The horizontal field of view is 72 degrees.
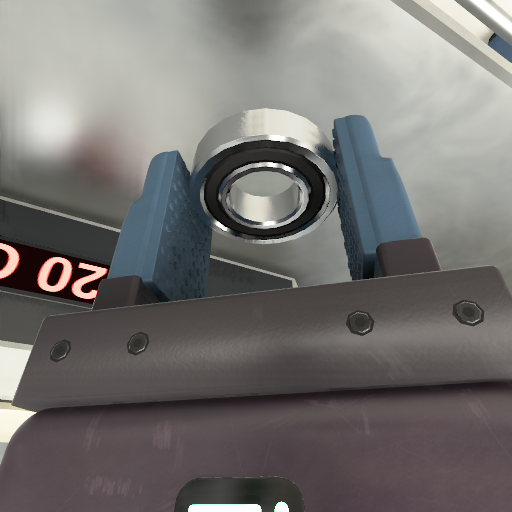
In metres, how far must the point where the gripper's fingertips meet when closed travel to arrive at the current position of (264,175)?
0.105

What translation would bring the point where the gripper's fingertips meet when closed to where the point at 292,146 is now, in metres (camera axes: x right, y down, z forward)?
(0.008, -0.003, -0.026)

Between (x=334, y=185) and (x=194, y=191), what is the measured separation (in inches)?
1.84

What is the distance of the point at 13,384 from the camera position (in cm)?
20.2

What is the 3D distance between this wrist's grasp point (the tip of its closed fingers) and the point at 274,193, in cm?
11.7

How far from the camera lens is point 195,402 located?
0.206 feet

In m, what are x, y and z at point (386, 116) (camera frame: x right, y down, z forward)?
(0.073, -0.078, 0.195)

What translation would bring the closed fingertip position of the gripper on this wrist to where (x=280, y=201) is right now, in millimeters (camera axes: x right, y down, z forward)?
(6, 8, 7)

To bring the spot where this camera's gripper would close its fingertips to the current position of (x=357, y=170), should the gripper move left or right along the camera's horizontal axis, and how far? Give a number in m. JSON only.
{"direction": "right", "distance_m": 0.024}

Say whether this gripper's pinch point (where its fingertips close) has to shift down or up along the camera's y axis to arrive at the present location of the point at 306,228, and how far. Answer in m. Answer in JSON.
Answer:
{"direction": "down", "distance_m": 0.018}

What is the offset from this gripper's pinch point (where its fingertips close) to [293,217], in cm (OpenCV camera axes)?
(1.1, 1.5, 0.0)

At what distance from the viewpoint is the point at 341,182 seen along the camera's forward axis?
0.102m

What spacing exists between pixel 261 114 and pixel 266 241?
0.050m

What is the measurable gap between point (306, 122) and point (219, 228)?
0.049 m

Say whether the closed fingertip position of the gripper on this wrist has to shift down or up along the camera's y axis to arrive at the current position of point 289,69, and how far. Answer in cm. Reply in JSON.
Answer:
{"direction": "up", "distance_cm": 6.4}

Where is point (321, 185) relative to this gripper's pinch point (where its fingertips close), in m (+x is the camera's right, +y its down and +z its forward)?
(0.019, 0.005, -0.012)

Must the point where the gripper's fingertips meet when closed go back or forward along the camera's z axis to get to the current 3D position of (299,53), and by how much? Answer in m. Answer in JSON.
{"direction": "forward", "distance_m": 0.039}

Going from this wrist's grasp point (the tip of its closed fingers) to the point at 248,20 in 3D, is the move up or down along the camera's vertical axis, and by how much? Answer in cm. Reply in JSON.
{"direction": "up", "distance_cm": 7.6}

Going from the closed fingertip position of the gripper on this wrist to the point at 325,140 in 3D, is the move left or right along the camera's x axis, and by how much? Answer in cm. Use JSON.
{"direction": "right", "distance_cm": 2.0}

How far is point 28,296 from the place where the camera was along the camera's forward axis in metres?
0.203
